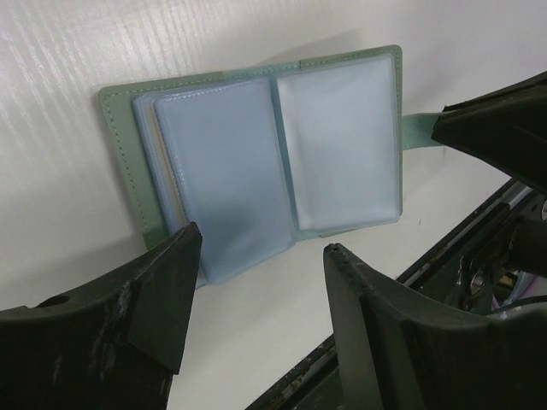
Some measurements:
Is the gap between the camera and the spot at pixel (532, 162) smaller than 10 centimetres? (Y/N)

N

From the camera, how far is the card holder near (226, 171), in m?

0.162 metres

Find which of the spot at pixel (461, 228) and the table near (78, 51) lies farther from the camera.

The spot at pixel (461, 228)

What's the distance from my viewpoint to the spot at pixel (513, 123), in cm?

16.0 centimetres

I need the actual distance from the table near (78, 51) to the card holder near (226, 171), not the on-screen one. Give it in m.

0.077 metres

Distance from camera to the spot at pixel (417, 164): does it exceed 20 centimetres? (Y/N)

Y

